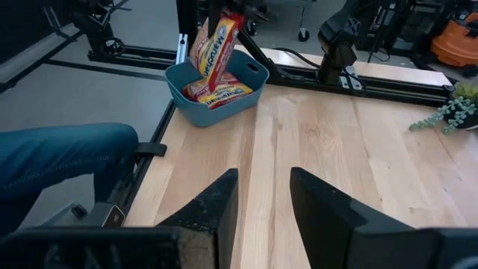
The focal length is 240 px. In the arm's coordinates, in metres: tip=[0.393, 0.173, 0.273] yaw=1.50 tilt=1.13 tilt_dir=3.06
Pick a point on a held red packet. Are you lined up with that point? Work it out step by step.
Held red packet: at (215, 46)
Where the gripper would land if lowered straight down: below the picture
Offset right in the picture ≈ -0.054 m
Offset up in the picture ≈ 0.370 m
Picture right, in the arm's axes = (cos(yaw), sin(yaw)) = (cos(1.50), sin(1.50)) = (0.071, 0.997)
Picture up, in the arm's axes = (-sin(yaw), cos(yaw)) = (-0.997, 0.071)
Move = offset right · picture right + offset up · picture up = -0.054 · (0.071, 0.997) + 0.370 · (-0.997, 0.071) = (-0.373, -0.028) m
Goal = tip + move = (0.393, 0.173) + (-0.373, -0.028) = (0.020, 0.145) m
Length of the move = √((-0.373)² + (-0.028)²) = 0.374 m
Lined up (within 0.02 m)? 0.374 ≥ 0.02, so no
